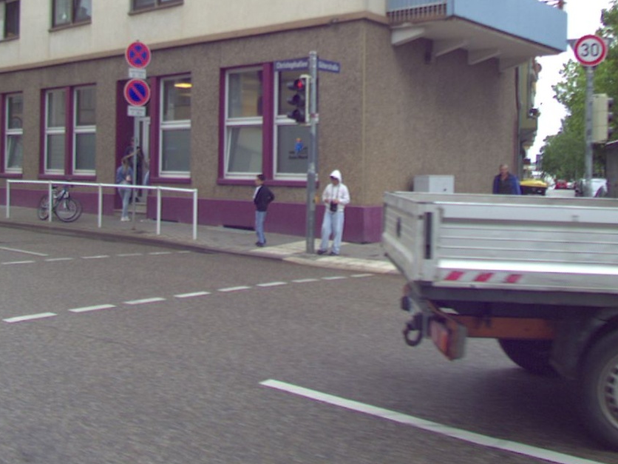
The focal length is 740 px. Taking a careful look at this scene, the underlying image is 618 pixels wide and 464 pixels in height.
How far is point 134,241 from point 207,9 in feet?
19.2

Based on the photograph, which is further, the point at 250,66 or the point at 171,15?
the point at 171,15

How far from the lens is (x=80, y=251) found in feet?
43.8

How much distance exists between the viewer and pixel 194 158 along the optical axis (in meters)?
17.9

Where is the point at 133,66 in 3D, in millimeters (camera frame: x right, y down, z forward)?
(-3958, -3610, 16219)

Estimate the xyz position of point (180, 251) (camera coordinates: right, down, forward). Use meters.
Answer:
(-2.52, 0.38, 14.50)

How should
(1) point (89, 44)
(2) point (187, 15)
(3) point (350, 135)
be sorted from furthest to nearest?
(1) point (89, 44)
(2) point (187, 15)
(3) point (350, 135)

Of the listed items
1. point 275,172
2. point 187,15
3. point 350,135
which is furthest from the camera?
point 187,15

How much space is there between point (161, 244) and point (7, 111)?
1217 centimetres

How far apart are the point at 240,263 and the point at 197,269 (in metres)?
1.33

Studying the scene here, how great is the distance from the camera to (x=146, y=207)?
19104 mm

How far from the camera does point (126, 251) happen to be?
13.9 m

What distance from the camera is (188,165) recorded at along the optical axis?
18.5m

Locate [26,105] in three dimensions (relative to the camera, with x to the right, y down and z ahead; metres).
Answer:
(-10.59, -4.59, 26.97)

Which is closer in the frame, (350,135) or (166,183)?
(350,135)

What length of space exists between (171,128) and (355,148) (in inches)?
232

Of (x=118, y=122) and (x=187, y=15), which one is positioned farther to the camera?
(x=118, y=122)

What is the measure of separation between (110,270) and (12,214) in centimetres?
1218

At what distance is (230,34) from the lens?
1676cm

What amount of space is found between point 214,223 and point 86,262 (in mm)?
5954

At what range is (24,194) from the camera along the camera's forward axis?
22.9 m

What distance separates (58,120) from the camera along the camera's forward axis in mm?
23124

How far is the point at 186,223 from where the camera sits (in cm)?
1804
